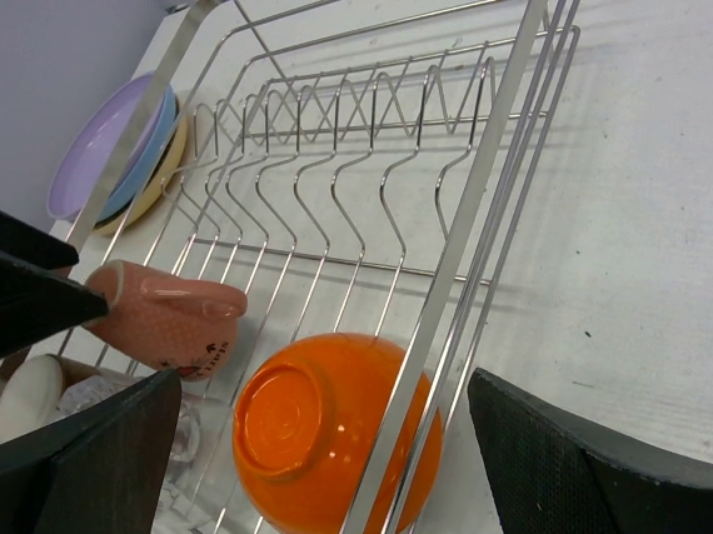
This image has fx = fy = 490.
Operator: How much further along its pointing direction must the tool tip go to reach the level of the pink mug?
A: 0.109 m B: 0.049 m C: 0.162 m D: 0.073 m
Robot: A
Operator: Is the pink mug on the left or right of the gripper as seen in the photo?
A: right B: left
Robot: B
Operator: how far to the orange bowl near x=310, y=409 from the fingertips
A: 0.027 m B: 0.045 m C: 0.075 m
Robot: C
